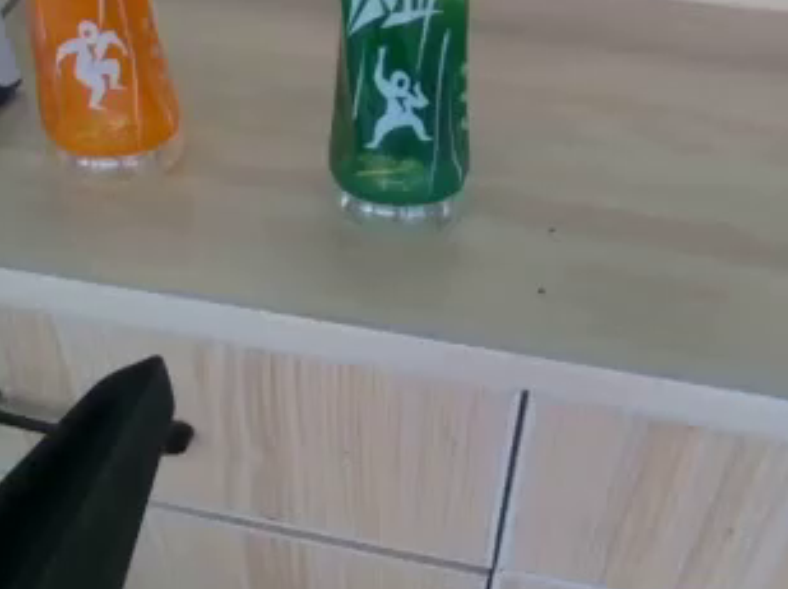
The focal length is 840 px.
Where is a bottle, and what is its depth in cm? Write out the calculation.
Position in the image: (401, 156)
Endpoints: (338, 89), (466, 90)
Size in the image = √((466 - 338)² + (90 - 89)²) = 128 px
Real size ≈ 5.6 cm
Distance = focal length · real size / size in the image = 840 · 5.6 / 128 = 36.8 cm
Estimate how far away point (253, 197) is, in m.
0.43
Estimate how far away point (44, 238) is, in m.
0.40
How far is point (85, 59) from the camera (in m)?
0.39
